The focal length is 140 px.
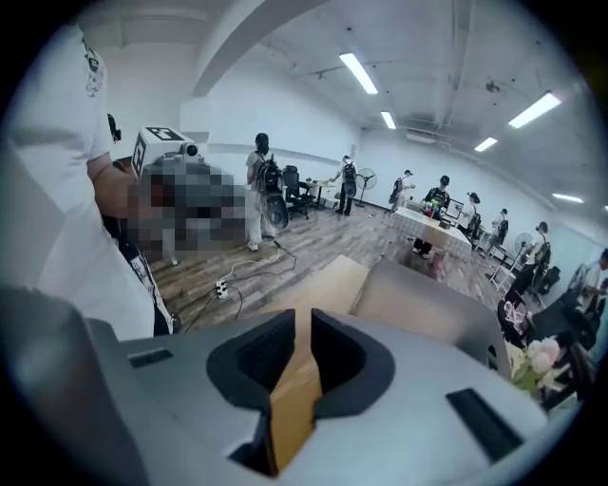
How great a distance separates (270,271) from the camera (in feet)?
5.564

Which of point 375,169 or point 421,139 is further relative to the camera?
point 375,169

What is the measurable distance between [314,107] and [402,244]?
3743 mm

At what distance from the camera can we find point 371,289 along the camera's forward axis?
25.8cm

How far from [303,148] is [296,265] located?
285.2 cm

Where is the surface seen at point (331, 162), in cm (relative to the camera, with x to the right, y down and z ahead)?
(86.7, -243.3, 411.5)

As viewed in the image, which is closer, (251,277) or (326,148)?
(251,277)

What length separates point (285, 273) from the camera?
169.7 cm

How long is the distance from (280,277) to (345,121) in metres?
4.874

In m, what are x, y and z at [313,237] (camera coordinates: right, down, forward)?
(0.192, -0.051, 2.567)

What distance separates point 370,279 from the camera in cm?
27.7

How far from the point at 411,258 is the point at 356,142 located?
179.39 inches

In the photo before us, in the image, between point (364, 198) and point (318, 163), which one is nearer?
point (318, 163)

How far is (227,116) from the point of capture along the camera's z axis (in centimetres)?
166.3

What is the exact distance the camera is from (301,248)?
2230mm

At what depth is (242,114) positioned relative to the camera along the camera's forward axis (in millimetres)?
1816

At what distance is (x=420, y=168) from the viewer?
3.670 m

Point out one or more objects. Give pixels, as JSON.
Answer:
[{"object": "container", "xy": [428, 305]}]
